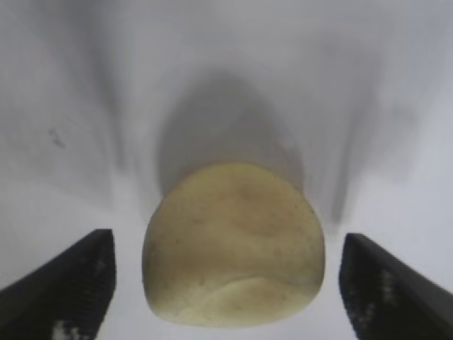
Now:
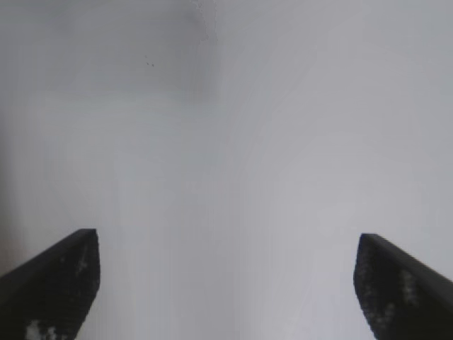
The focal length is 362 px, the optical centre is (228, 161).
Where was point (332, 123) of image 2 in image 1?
out of view
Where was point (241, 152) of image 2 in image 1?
out of view
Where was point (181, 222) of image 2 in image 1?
[229, 35]
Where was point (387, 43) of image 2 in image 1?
out of view
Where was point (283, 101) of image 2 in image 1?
out of view
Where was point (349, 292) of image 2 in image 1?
out of view
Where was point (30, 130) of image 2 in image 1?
out of view
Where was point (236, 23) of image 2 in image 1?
out of view
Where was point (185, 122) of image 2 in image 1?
out of view
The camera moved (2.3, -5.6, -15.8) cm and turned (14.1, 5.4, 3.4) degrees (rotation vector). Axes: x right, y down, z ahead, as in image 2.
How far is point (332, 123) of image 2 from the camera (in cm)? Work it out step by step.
Match in image 1: out of view, so can't triangulate
Estimated depth ~ 26.3 cm
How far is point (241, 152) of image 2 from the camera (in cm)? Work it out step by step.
Match in image 1: out of view, so can't triangulate
Estimated depth ~ 26.7 cm
